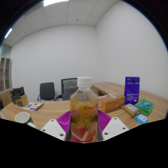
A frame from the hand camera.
How much depth separates the smooth pale wooden table at (45, 109) from the spot at (109, 65)? Answer: 0.95 meters.
Give me the range from the camera to the purple box at (132, 89). Answer: 0.36 meters.
Can you tell if the spot at (75, 82) is more than 0.6 meters away from the camera? Answer: Yep.
Does the camera see the spot at (94, 64) at a greater distance than the spot at (46, 99)? Answer: Yep.
what depth is the spot at (118, 71) at Answer: 1.10 meters.
Estimate depth: the spot at (123, 61). Answer: 0.94 meters.
The smooth pale wooden table at (45, 109) is how far from the purple box at (132, 89)? Answer: 0.64 meters.
Please report the distance between the lens and the spot at (62, 58). Answer: 1.46 meters.
